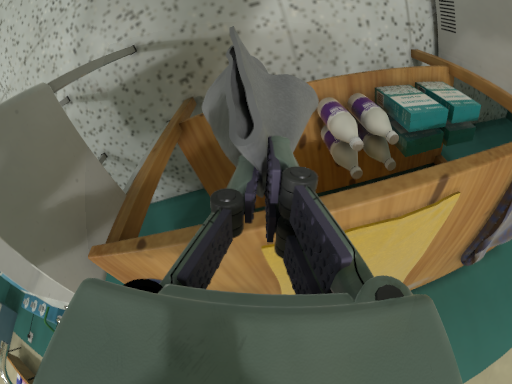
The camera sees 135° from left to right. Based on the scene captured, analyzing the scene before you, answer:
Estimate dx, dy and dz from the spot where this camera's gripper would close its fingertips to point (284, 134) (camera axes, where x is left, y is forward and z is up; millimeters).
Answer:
(-19, 42, 39)

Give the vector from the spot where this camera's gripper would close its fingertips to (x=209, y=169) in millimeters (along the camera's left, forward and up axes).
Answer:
(187, 713, 81)

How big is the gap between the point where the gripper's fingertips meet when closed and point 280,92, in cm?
11.6

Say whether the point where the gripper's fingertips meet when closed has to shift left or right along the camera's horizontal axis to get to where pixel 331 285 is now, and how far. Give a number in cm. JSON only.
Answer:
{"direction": "right", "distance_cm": 1.8}

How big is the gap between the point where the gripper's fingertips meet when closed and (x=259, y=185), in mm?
9

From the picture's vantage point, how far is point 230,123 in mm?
113

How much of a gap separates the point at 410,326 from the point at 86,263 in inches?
21.25

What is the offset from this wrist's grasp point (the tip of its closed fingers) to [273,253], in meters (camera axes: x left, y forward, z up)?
(-0.019, 0.147, -0.089)

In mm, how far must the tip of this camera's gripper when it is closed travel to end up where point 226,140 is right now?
88

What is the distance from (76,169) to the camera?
0.397 metres

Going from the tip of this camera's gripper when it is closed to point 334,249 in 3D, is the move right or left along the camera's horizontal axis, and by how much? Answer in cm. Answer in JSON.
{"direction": "right", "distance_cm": 1.7}

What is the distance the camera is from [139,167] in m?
0.689

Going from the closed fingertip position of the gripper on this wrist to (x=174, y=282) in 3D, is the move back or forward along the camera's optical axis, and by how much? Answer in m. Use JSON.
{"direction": "back", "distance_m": 0.070}

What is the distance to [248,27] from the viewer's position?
27.18 inches

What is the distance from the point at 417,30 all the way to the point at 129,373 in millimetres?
1272

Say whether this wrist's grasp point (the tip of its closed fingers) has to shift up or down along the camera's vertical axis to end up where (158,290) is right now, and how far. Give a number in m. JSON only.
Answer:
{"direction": "down", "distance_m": 0.036}

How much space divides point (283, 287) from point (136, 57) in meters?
1.016

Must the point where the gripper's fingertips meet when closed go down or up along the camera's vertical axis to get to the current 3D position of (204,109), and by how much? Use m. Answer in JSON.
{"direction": "up", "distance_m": 0.119}

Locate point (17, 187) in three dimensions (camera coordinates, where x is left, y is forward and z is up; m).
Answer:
(0.442, 0.227, 0.008)

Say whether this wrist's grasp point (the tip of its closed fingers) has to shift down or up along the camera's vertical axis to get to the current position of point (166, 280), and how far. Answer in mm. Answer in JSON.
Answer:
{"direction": "down", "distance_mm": 36}
